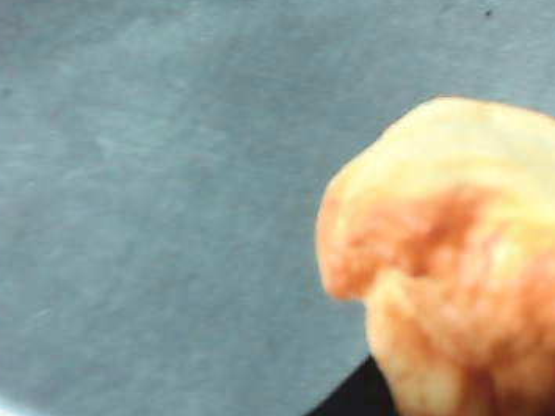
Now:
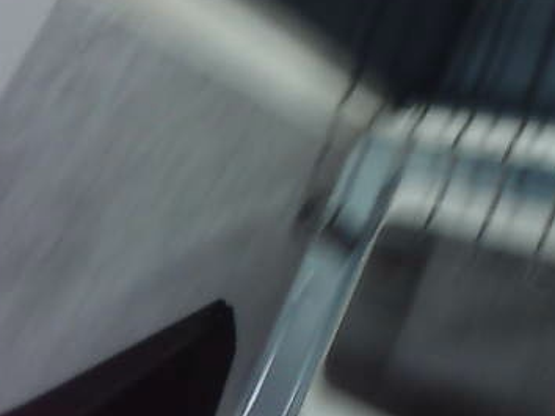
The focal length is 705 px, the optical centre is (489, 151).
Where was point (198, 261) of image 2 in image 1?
out of view
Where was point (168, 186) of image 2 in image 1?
out of view
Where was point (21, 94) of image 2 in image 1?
out of view
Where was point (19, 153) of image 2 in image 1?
out of view
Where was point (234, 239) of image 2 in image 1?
out of view
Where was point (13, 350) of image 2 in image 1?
out of view
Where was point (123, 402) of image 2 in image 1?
on the gripper
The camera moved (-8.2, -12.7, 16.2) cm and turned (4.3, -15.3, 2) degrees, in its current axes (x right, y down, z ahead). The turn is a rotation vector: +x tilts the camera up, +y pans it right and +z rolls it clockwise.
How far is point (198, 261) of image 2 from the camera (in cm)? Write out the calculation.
In image 1: out of view, so can't triangulate
Estimated depth ≈ 42.3 cm
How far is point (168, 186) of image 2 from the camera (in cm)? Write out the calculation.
In image 1: out of view, so can't triangulate
Estimated depth ≈ 46.8 cm
